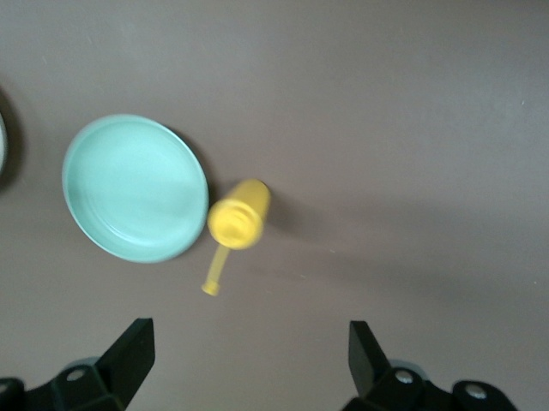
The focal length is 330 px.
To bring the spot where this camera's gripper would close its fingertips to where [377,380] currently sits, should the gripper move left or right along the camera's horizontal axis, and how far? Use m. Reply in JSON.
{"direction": "right", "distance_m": 0.045}

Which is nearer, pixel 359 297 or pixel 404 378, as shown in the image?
pixel 404 378

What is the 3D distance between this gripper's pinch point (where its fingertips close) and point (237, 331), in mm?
378

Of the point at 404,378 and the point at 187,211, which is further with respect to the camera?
the point at 187,211

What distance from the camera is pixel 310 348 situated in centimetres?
51.0

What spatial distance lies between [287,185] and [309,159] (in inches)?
1.75

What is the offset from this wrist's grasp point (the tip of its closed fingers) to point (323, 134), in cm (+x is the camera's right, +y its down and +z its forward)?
(7.2, -15.2, 26.3)

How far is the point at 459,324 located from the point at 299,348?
0.237 metres

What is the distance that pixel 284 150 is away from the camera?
43.6cm

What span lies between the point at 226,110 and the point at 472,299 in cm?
42.9

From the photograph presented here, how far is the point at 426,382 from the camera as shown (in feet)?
0.336

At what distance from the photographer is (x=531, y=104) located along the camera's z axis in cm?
39.8

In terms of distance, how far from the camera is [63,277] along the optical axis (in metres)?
0.515

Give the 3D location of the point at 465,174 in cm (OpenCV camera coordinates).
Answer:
(24.3, -4.2, 42.4)

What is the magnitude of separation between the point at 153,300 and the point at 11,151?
295 mm

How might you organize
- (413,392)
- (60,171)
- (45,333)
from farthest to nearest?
(45,333)
(60,171)
(413,392)

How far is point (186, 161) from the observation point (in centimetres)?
43.7

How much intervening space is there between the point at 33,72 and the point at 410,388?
548mm

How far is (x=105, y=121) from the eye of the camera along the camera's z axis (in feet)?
1.374

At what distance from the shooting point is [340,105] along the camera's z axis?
416 millimetres

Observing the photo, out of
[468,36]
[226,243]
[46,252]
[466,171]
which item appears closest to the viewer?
[226,243]

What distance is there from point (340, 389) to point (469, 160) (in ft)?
1.289

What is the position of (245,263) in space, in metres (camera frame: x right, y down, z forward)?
(-0.044, 0.082, 0.482)

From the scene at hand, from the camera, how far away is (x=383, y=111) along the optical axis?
1.357ft

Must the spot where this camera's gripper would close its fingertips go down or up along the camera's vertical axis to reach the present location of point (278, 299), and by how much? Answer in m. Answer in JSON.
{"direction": "down", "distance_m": 0.077}

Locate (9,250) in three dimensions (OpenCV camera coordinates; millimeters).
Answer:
(-415, 68, 510)

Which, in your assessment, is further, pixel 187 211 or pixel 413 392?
pixel 187 211
